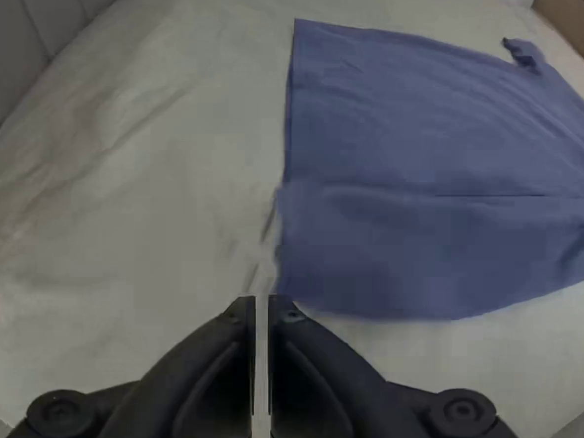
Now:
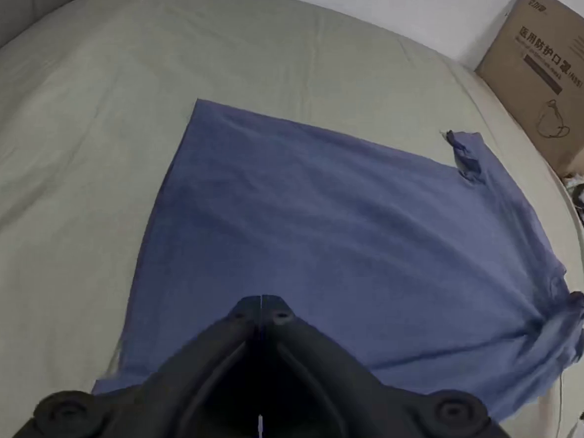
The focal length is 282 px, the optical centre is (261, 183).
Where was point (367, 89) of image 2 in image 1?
[435, 13]
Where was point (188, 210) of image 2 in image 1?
[317, 87]
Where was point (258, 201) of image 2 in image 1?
[370, 80]
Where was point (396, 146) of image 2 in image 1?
[469, 52]
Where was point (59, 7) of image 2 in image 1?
out of view
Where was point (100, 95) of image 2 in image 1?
[215, 27]
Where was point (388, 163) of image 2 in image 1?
[465, 63]
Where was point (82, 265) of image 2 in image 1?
[236, 127]
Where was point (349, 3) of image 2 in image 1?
out of view
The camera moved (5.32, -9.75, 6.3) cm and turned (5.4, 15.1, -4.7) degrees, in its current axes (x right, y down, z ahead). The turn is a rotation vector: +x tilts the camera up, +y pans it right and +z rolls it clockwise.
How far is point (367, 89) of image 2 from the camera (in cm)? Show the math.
Same point in image 1: (435, 13)
Lens distortion: too large to triangulate
Depth: about 46.7 cm
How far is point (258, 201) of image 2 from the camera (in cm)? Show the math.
Same point in image 1: (370, 80)
Lens distortion: too large to triangulate
Depth: about 26.4 cm
